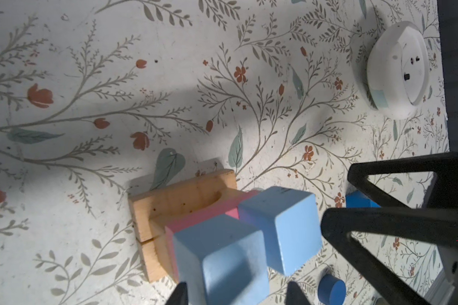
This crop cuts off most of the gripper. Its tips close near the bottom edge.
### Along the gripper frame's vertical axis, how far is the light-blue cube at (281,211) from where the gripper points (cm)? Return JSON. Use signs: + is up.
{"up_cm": 1.5}

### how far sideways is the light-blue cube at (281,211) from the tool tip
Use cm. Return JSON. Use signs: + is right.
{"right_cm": 2.2}

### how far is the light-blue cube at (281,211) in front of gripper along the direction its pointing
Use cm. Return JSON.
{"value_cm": 3.0}

